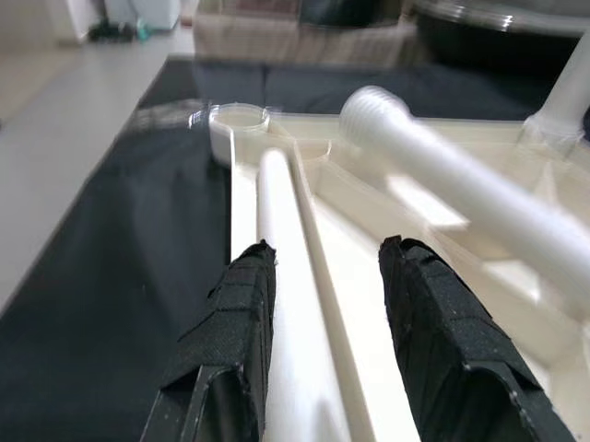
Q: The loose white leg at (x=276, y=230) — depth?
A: 21.4 cm
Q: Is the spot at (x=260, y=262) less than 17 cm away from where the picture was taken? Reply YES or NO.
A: YES
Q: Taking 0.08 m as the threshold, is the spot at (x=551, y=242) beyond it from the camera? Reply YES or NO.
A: YES
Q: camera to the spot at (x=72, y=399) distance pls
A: 17.2 cm
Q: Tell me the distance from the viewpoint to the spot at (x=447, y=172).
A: 24.2 cm
